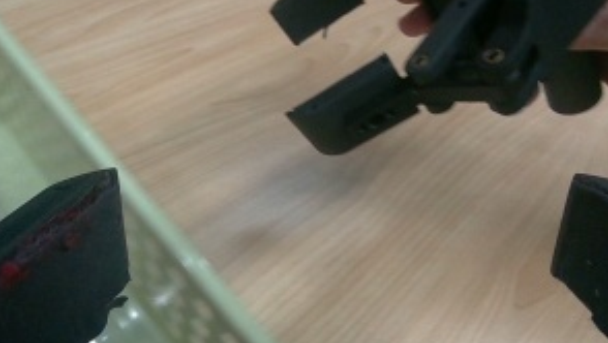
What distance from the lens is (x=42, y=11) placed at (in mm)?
337

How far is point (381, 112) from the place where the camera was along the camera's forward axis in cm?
14.6

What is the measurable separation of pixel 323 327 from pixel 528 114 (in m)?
0.261

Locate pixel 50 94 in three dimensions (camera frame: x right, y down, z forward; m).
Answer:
(-0.101, -0.031, 0.178)

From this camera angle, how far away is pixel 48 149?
0.209 metres

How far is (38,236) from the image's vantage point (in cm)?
6.3

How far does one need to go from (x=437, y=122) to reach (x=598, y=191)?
272 millimetres

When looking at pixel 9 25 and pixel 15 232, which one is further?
pixel 9 25

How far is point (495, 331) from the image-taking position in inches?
9.59

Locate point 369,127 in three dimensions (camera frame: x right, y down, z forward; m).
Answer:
(0.022, -0.015, 0.151)

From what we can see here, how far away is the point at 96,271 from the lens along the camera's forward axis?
0.076 metres

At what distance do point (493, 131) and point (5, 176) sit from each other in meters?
0.331

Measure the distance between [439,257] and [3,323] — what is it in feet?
0.804

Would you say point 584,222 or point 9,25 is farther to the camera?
point 9,25

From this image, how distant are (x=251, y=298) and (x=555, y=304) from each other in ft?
0.582

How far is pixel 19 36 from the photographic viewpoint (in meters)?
0.315

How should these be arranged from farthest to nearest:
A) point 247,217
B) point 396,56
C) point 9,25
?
point 396,56
point 9,25
point 247,217

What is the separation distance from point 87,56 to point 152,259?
21.1cm

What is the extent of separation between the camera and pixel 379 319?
0.771ft

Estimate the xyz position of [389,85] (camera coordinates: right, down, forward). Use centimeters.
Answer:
(2.7, -2.7, 14.2)

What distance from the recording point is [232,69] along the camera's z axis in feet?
1.108

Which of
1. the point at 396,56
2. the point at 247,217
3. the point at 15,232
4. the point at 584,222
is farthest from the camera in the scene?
the point at 396,56

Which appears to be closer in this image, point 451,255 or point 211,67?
point 451,255
